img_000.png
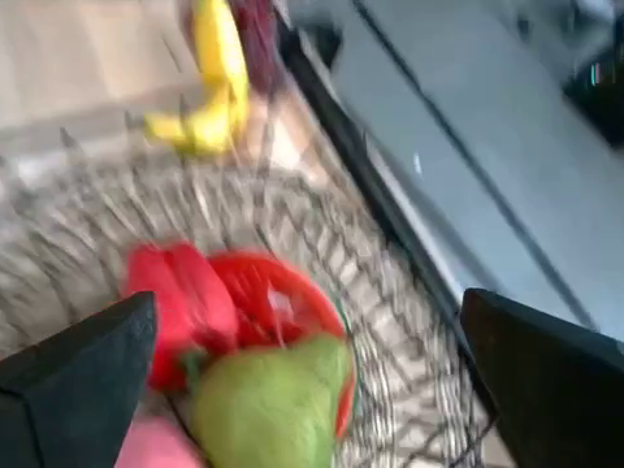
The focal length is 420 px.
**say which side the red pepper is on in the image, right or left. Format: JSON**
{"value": "left"}

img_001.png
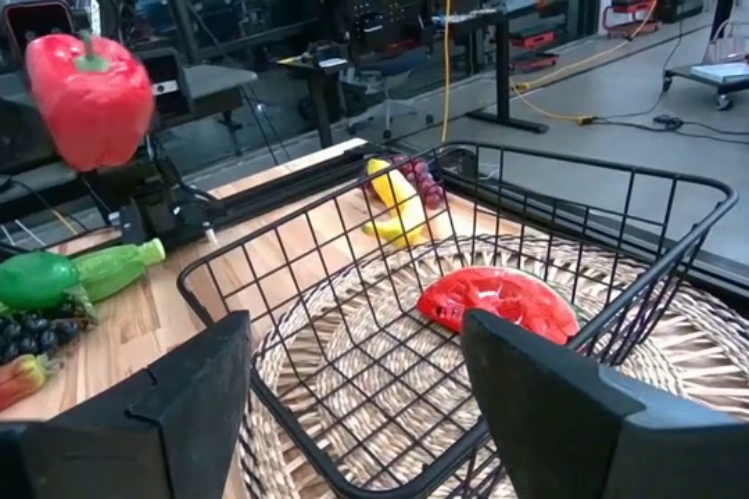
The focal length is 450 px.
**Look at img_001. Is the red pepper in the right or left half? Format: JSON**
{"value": "left"}

